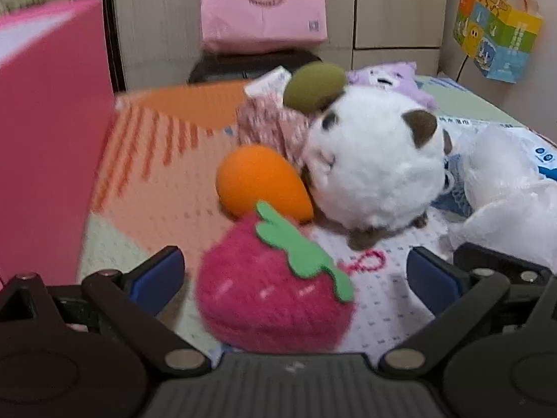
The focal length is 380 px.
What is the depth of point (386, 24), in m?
1.113
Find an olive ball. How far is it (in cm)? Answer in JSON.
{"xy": [314, 86], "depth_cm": 24.0}
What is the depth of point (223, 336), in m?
0.126
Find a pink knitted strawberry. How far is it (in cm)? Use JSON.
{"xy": [273, 288], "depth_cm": 12.1}
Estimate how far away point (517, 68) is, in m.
0.804
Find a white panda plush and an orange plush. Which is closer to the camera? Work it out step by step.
White panda plush: at (377, 169), depth: about 16.4 cm
Orange plush: at (261, 180), depth: about 18.6 cm
Depths: 16.4 < 18.6
Closer to the camera: white panda plush
